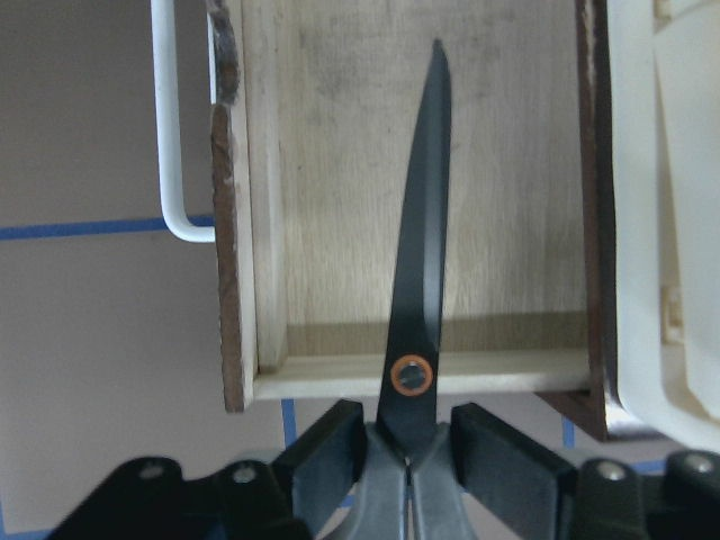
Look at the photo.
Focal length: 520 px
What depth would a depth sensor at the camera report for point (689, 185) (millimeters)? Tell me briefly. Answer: Around 192 mm.
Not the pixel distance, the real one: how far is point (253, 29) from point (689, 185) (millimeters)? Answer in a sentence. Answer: The distance is about 206 mm.
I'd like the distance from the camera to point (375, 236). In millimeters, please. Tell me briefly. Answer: Looks like 295 mm.
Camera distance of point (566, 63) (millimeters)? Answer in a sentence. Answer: It's about 297 mm away.
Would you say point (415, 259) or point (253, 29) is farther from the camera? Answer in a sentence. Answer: The more distant is point (253, 29).
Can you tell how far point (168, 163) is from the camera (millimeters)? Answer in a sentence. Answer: I'd say 271 mm.
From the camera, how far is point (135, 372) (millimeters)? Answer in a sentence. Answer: It's 409 mm away.
